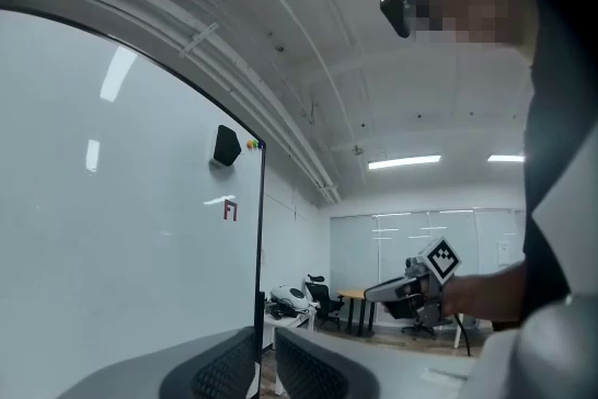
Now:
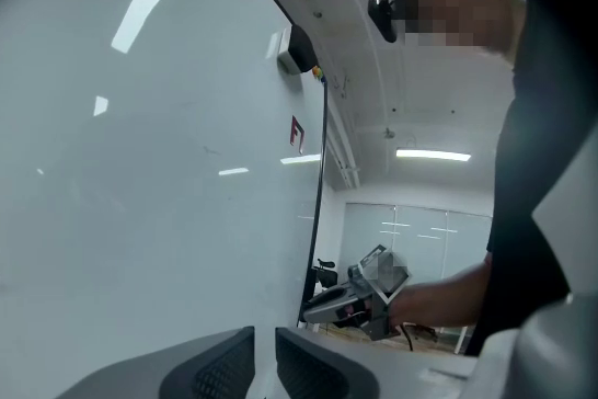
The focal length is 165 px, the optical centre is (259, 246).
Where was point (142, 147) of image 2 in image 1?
[144, 256]
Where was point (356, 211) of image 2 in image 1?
[340, 224]
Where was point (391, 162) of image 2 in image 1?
[366, 175]
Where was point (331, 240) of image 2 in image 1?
[320, 254]
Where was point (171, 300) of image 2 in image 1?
[162, 313]
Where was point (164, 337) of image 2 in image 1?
[160, 329]
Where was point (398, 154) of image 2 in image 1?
[370, 166]
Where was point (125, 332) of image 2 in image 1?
[143, 326]
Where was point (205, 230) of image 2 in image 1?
[174, 282]
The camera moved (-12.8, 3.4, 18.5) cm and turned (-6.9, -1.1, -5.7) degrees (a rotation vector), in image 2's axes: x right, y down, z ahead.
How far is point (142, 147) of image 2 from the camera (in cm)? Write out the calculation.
Match in image 1: (144, 256)
Lens distortion: too large to triangulate
Estimated depth ≈ 9.1 cm
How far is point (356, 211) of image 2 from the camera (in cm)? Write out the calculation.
Match in image 1: (340, 224)
Lens distortion: too large to triangulate
Estimated depth ≈ 326.3 cm
